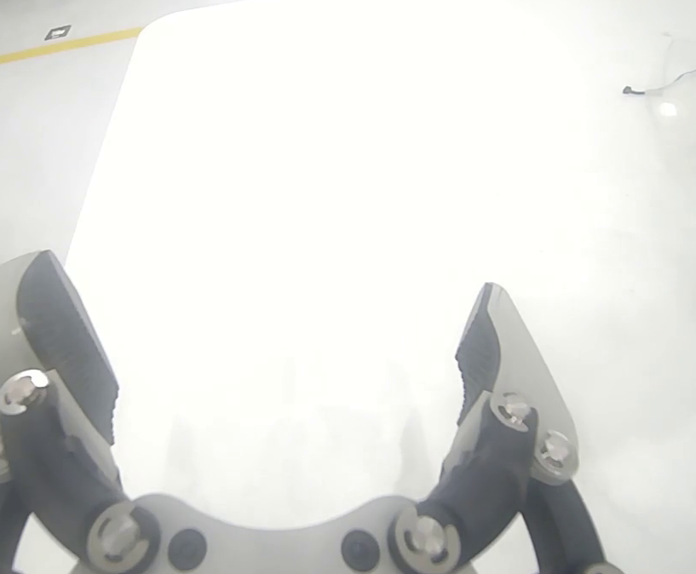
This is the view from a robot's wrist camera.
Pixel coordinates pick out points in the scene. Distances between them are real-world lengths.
The segment joining pixel 105,197 and pixel 53,411 has a length of 27.0 centimetres.
Looking at pixel 341,173 and pixel 209,289, what sits nearer the lens is pixel 209,289.
In the comparison between pixel 53,411 and pixel 105,197, the closer to the camera is pixel 53,411.
Of pixel 119,507 and pixel 250,77, the one nearer the lens is pixel 119,507.
Pixel 463,174 appears at a camera distance of 29.5 centimetres.
The 3D distance between pixel 463,174 and pixel 119,507 comes to 28.7 centimetres.
